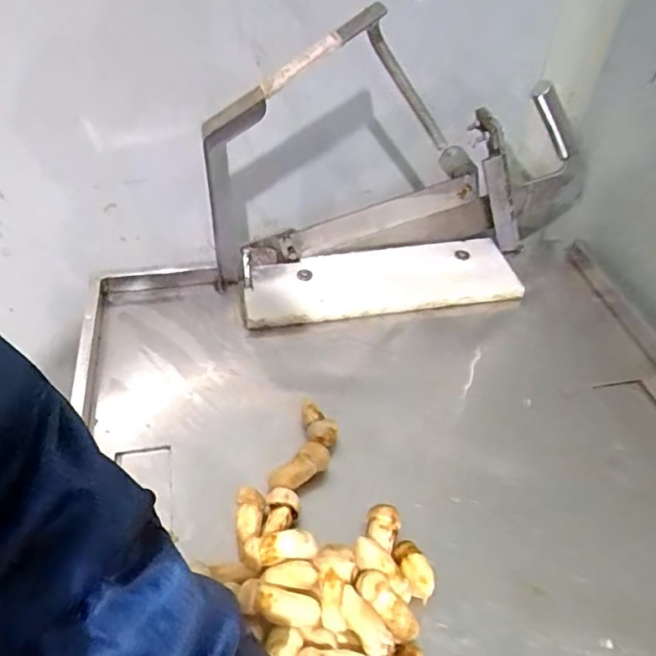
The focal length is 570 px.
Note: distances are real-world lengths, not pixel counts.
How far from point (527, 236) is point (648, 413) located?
1.144 ft

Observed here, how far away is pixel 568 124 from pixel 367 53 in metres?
0.28

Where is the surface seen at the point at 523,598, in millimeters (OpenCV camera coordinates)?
(147, 204, 436)

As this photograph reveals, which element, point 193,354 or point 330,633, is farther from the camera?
point 193,354

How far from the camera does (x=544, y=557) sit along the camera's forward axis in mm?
461

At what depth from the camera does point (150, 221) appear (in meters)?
0.70

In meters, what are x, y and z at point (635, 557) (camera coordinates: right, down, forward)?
(0.240, 0.180, 0.459)

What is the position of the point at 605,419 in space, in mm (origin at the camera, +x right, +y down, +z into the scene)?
(260, 86, 550)

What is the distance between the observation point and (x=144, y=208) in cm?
68.3

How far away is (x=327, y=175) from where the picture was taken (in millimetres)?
729

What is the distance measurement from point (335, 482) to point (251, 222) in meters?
0.38

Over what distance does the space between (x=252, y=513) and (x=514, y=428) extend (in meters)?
0.26

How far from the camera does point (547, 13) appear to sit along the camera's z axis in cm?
69.9

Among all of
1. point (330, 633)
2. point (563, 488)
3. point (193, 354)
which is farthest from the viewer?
point (193, 354)

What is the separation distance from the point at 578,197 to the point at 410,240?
20.9cm

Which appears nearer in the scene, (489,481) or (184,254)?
(489,481)

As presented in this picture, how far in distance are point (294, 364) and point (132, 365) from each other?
6.62 inches

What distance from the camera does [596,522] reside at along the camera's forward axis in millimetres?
480

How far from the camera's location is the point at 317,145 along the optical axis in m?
0.69

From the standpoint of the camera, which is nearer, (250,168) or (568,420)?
(568,420)

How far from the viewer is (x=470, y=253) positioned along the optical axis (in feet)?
2.29

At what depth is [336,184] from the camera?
743 mm

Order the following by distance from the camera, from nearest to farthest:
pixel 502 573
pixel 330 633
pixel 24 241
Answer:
1. pixel 330 633
2. pixel 502 573
3. pixel 24 241
